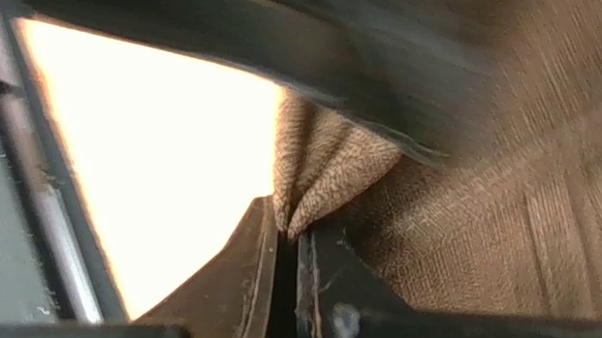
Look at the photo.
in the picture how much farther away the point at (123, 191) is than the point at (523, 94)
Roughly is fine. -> Something like 8 centimeters.
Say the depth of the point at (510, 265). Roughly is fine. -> The depth is 15 centimeters.
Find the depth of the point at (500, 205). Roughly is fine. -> 15 centimeters or so.
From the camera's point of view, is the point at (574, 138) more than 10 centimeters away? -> Yes
